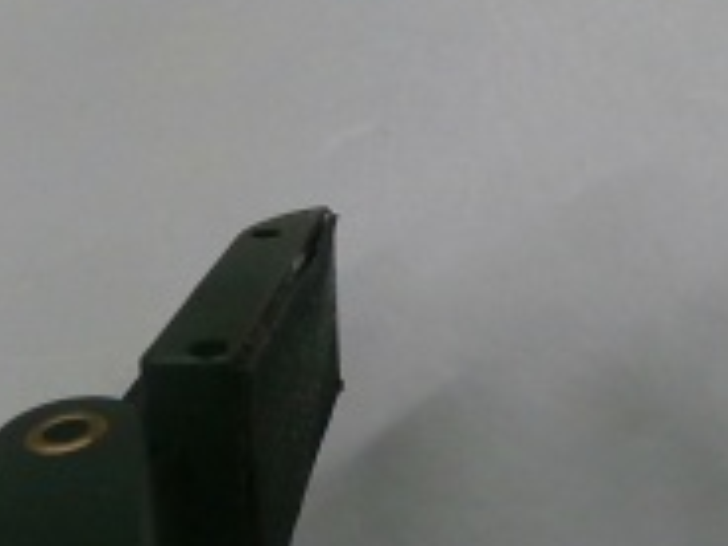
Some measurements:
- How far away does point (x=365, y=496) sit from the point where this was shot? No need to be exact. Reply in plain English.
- Maybe 114 millimetres.
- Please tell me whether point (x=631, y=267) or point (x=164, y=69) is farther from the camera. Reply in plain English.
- Point (x=164, y=69) lies farther out.
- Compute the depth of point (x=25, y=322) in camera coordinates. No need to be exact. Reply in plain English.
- Roughly 135 millimetres.
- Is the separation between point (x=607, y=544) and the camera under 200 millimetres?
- yep
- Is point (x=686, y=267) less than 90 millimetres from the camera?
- nope
